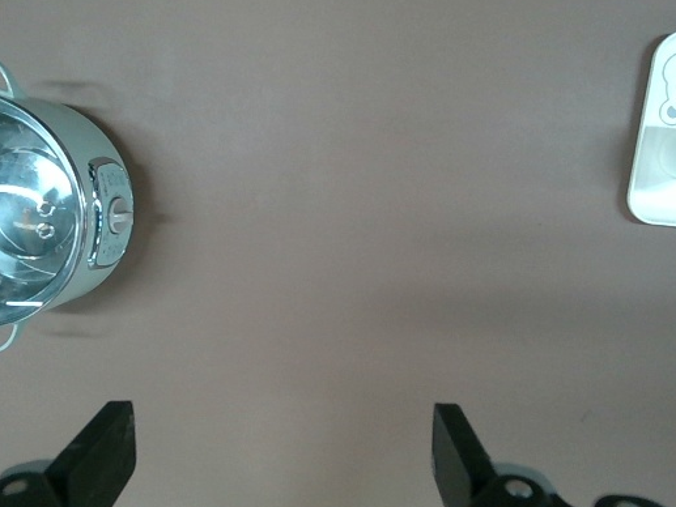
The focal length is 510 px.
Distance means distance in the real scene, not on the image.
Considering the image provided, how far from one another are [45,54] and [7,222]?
0.702 ft

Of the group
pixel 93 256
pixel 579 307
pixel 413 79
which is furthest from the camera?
pixel 579 307

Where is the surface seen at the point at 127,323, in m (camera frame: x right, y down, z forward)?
(-0.275, 0.091, 0.650)

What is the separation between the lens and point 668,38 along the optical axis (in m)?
0.581

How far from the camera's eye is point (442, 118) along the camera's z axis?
604 mm

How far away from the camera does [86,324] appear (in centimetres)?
65.1

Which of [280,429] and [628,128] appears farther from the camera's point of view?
[280,429]

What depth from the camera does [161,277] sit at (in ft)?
2.098

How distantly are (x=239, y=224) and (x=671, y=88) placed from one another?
0.531 meters

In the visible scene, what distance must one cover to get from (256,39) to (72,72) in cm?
23.1

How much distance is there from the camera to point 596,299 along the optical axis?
2.099 feet

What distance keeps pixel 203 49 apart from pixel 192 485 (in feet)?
1.872

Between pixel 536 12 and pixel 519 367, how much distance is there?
0.429 m

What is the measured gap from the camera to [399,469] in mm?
681

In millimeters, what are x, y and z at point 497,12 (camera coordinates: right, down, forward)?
(184, -279, 583)

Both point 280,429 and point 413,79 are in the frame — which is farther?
point 280,429

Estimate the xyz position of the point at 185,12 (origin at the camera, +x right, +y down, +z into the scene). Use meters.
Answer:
(-0.182, -0.287, 0.584)

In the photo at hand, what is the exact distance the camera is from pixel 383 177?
2.021ft

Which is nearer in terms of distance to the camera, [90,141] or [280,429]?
[90,141]

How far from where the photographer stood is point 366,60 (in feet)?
1.946

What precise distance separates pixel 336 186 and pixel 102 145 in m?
0.275

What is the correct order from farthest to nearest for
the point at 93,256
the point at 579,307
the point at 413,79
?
the point at 579,307 > the point at 413,79 > the point at 93,256

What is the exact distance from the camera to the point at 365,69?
59.5cm
